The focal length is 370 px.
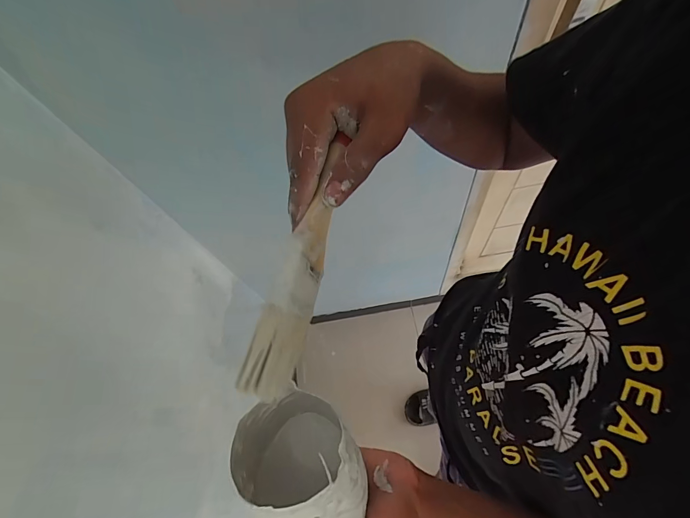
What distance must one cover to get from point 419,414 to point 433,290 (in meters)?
0.451

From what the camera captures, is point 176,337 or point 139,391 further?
point 176,337

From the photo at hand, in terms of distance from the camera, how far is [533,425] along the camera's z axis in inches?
11.05

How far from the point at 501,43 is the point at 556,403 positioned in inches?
17.61

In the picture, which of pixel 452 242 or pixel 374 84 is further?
pixel 452 242

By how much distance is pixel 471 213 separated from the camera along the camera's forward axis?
0.891 m

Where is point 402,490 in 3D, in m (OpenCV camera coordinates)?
(0.047, 0.191, 0.308)

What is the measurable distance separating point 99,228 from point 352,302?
0.956 meters

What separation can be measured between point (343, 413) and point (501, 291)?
1.292 metres

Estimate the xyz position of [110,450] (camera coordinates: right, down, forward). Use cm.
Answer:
(-31.7, 25.8, 49.5)

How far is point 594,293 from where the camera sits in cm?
21.9

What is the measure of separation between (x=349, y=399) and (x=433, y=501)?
123.5cm

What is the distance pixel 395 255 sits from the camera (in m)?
1.069

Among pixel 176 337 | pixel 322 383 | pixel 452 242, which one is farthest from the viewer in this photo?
pixel 322 383

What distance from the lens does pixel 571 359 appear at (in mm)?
244

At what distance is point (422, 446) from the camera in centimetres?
144.8

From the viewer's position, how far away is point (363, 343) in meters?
1.522

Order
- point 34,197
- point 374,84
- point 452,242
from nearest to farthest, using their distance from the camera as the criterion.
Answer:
point 374,84, point 34,197, point 452,242

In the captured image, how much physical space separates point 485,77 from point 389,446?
1.417 meters

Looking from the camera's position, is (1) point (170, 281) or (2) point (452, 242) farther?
(2) point (452, 242)

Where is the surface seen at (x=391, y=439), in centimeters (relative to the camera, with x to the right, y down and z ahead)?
(18.4, 70.8, 146.0)

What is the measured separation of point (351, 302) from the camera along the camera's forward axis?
1373mm

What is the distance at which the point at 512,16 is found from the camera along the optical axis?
443 millimetres
